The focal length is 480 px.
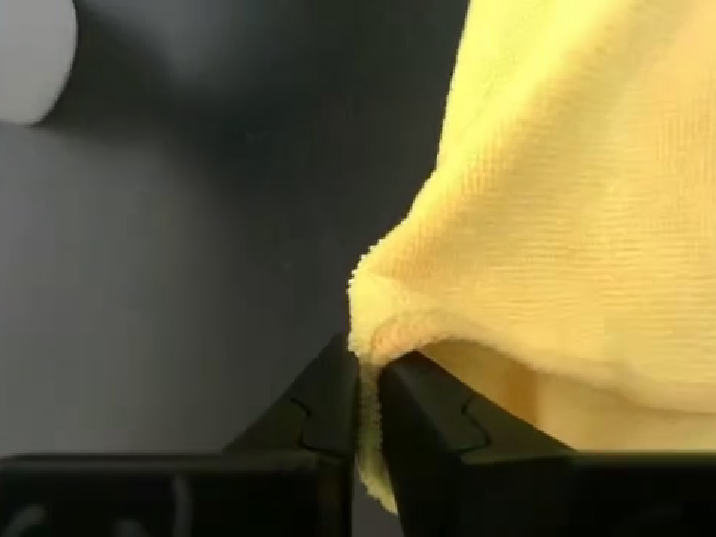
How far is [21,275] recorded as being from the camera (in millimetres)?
286

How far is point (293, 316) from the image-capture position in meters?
0.19

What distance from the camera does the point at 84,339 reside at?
0.825 ft

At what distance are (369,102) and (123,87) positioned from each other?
0.15 metres

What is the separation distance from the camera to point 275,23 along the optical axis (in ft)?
0.67

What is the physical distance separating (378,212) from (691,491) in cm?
14.3

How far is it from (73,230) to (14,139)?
10.0 cm

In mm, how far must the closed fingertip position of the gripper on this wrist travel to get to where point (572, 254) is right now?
54

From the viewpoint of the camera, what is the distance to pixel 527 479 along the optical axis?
4.4 centimetres

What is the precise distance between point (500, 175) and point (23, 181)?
30.6 centimetres

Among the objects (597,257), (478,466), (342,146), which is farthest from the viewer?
(342,146)

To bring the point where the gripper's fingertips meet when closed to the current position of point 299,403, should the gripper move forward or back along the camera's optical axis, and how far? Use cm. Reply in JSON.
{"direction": "back", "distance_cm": 3.9}

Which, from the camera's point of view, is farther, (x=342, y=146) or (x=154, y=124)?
(x=154, y=124)

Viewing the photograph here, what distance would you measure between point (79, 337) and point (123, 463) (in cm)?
25.9

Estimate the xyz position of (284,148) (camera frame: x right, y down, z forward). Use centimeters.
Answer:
(-3.1, -4.9, 19.6)

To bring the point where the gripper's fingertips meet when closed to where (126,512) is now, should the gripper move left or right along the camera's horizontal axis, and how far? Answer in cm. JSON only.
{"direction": "left", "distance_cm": 1.9}

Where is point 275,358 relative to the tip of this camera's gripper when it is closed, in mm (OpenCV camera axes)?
(-35, 16, 82)

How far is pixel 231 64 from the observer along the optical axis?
0.21 meters

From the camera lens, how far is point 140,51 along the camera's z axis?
0.24m

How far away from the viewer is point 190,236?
21.9cm

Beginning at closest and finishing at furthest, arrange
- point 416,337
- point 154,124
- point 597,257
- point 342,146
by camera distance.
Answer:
1. point 416,337
2. point 597,257
3. point 342,146
4. point 154,124

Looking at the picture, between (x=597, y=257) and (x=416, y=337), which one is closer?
(x=416, y=337)

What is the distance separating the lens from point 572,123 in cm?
11.8

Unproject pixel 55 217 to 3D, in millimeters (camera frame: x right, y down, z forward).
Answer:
(-179, -31, 272)

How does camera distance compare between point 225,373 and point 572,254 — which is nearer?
point 572,254

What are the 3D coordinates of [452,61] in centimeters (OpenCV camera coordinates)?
(3.2, -7.0, 16.6)

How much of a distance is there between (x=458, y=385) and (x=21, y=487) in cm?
6.1
